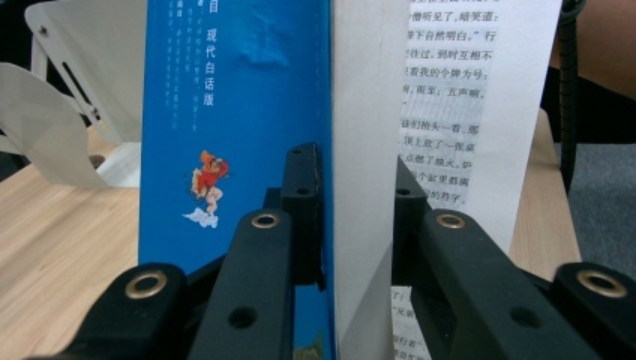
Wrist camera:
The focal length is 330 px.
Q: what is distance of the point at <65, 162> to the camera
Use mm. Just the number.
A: 324
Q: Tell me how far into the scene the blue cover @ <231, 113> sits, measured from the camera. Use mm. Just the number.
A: 167
